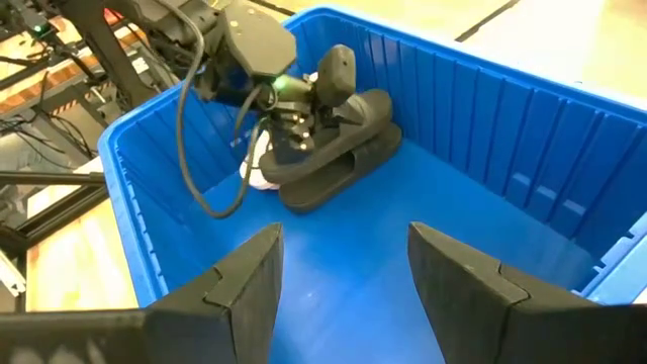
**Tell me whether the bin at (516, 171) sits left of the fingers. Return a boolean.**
False

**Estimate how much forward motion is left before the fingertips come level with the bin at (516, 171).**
About 0.307 m.

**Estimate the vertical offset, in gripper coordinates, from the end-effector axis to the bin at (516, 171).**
Down 0.082 m.

